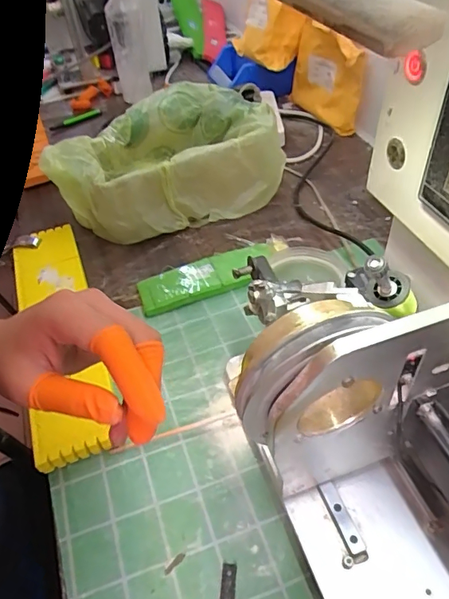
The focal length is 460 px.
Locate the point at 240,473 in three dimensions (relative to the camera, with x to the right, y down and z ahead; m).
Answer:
(0.015, 0.159, 0.424)

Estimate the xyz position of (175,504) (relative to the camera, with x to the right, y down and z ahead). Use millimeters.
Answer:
(-43, 181, 409)

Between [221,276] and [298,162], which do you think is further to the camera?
[298,162]

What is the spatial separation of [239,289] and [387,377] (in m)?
0.307

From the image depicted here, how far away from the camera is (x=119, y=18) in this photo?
3.052 feet

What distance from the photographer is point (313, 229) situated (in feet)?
2.153

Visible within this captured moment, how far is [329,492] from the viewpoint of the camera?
0.379m

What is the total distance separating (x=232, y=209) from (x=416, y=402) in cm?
43.8

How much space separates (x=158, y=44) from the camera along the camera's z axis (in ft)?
3.524

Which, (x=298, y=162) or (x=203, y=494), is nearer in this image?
(x=203, y=494)

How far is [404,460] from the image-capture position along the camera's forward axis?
1.284 ft

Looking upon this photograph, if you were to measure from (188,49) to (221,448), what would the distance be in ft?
3.524

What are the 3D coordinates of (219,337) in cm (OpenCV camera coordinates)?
(-0.6, 4.4, 53.9)

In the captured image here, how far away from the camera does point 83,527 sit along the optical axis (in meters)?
0.403

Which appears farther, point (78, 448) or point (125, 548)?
point (78, 448)

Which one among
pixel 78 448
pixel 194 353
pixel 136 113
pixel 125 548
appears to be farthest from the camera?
pixel 136 113

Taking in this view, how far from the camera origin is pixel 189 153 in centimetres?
63.1

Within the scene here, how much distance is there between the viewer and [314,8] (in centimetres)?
20.7

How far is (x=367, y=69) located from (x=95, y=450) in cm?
69.5

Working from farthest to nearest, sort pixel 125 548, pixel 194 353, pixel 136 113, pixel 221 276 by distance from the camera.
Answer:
1. pixel 136 113
2. pixel 221 276
3. pixel 194 353
4. pixel 125 548

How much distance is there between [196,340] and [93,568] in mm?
246

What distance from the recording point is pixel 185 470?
0.432m

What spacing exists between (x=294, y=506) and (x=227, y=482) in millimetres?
67
